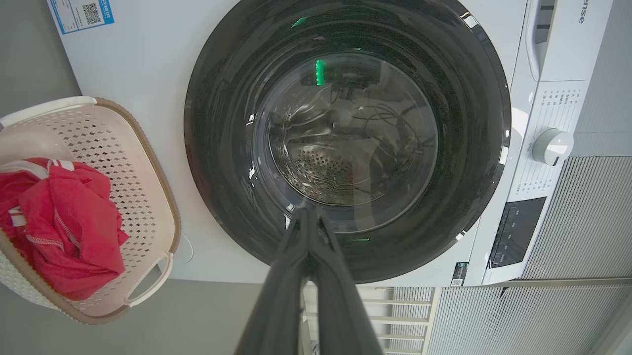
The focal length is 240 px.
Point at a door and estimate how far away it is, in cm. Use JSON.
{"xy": [345, 138], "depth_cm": 36.7}
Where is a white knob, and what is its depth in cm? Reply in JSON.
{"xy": [552, 146], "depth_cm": 31.5}
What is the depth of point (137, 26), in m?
0.309
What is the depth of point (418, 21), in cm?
26.4
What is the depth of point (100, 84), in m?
0.351
